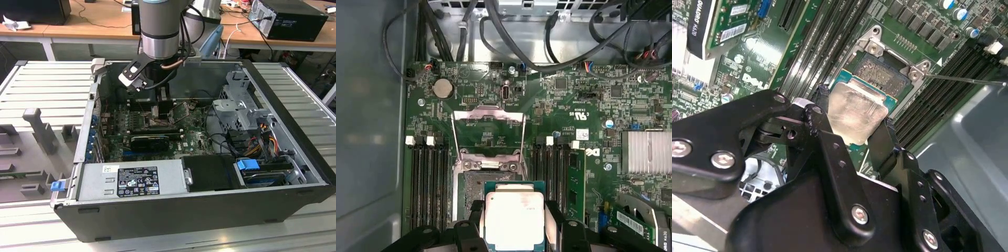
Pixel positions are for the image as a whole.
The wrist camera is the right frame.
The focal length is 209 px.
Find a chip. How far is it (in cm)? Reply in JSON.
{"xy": [857, 107], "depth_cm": 14.2}
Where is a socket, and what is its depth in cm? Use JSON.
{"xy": [884, 71], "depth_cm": 18.9}
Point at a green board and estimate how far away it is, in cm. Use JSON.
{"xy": [751, 67], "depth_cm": 19.2}
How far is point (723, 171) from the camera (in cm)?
5.8
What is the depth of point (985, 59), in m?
0.18
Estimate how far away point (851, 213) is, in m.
0.06
